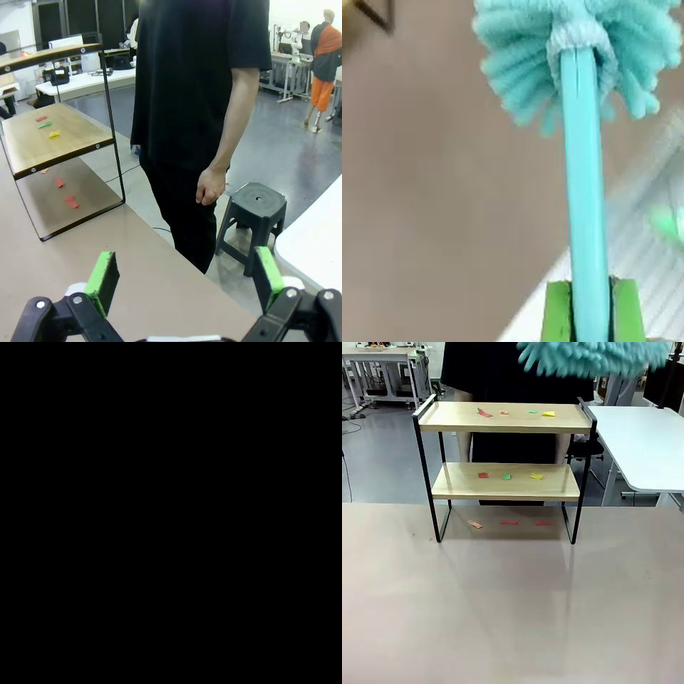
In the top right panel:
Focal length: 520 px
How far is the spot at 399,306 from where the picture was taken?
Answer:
0.649 metres.
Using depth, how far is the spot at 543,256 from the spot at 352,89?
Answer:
0.352 metres.
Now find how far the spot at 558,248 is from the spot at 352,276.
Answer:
0.284 metres.
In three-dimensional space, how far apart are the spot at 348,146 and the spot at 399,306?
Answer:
0.222 metres.
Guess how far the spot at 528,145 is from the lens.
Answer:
0.740 metres.
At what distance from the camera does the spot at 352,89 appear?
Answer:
0.698 metres.
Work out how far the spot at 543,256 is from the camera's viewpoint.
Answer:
0.709 metres.
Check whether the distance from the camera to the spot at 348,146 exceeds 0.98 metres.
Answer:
No.
